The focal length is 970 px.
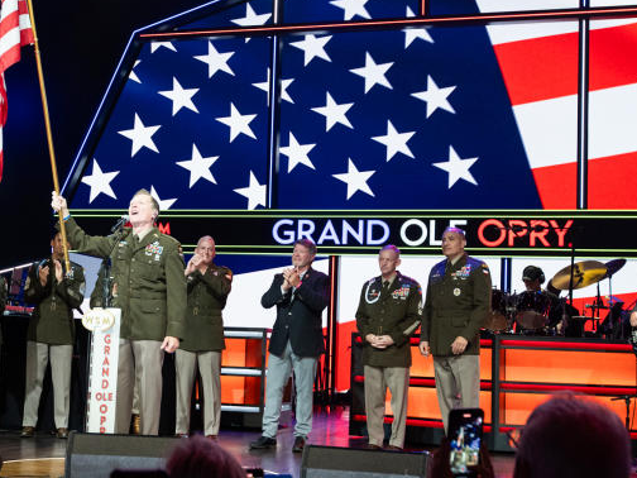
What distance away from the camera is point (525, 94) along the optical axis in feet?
38.3

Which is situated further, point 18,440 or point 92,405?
point 18,440

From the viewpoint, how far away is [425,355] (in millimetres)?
8818

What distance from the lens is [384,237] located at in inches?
460

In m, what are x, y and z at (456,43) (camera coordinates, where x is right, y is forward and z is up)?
(1.66, 11.85, 2.36)

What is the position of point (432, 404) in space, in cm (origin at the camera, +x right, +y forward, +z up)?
(103, 899, -150)

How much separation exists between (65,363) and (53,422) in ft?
2.27

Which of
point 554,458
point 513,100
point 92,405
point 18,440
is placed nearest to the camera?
point 554,458

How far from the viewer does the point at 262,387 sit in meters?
9.98

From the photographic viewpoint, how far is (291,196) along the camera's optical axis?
12.0m

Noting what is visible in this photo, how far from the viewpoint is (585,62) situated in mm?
11509

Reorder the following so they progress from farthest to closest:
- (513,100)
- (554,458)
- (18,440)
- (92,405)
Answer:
(513,100) → (18,440) → (92,405) → (554,458)

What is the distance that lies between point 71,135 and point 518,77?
5641 mm

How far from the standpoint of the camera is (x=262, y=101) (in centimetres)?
1217

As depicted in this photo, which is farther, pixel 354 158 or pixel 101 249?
pixel 354 158

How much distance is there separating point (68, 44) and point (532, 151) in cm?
607

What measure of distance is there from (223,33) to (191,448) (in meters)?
10.6

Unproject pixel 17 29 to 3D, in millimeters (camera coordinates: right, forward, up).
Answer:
(-2271, 7126, 1579)

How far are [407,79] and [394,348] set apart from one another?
4.76 metres

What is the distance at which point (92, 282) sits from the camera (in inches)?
486

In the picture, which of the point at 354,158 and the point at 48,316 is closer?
the point at 48,316

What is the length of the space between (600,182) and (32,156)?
7100mm

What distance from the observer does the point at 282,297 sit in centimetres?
845
